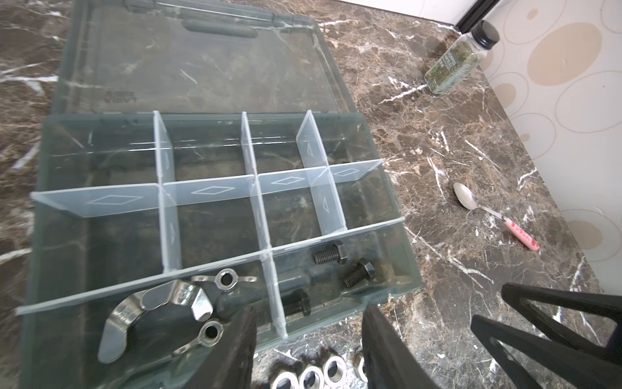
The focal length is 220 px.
Q: so is the dividers seen at column 205, row 194 more than 30 centimeters from the fingertips in a straight line or what?
A) Yes B) No
A: B) No
Q: In the camera image, which side of the hand is the lid seen at column 201, row 64 on: right or left?
A) left B) right
A: A) left
Q: Would a 16 centimeters advance of the gripper push its fingertips past the spot where they're even with the lid seen at column 201, row 64?
A) Yes B) No
A: B) No
